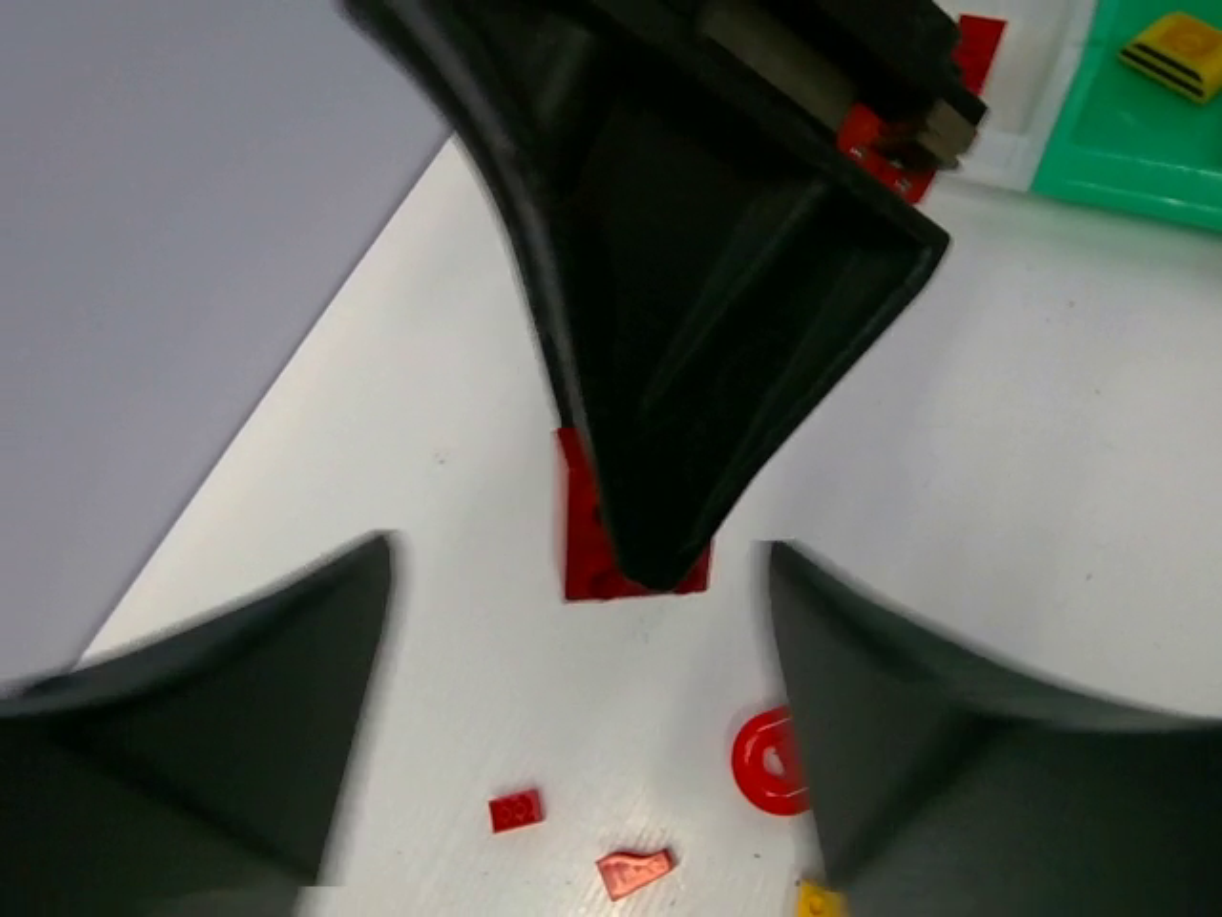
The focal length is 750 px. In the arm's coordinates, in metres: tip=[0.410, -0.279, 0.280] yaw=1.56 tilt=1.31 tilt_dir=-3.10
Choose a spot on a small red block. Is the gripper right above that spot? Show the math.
Small red block: pixel (520, 810)
Going straight down, the gripper lands at: (698, 706)
Gap right in the picture ≈ -0.091 m
Gap up in the picture ≈ -0.051 m
Picture right, in the arm's axes = (cos(yaw), sin(yaw)) = (cos(1.56), sin(1.56)) = (0.011, 1.000)
Picture up, in the arm's axes = (-sin(yaw), cos(yaw)) = (-1.000, 0.011)
Move = gap right × picture right + gap up × picture up = -0.091 × (0.011, 1.000) + (-0.051) × (-1.000, 0.011) = (0.050, -0.092) m
Goal = tip + move = (0.410, -0.279) + (0.050, -0.092) = (0.460, -0.371) m
Length of the move = √(0.050² + (-0.092)²) = 0.105 m
Lined up (within 0.02 m)? 0.105 ≥ 0.02, so no
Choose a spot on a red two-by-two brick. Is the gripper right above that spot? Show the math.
Red two-by-two brick: pixel (592, 572)
Going straight down, the gripper lands at: (698, 706)
Gap right in the picture ≈ 0.002 m
Gap up in the picture ≈ -0.003 m
Picture right, in the arm's axes = (cos(yaw), sin(yaw)) = (cos(1.56), sin(1.56)) = (0.011, 1.000)
Picture up, in the arm's axes = (-sin(yaw), cos(yaw)) = (-1.000, 0.011)
Move = gap right × picture right + gap up × picture up = 0.002 × (0.011, 1.000) + (-0.003) × (-1.000, 0.011) = (0.003, 0.002) m
Goal = tip + move = (0.410, -0.279) + (0.003, 0.002) = (0.413, -0.277) m
Length of the move = √(0.003² + 0.002²) = 0.004 m
Lined up (within 0.02 m)? 0.004 < 0.02, so yes
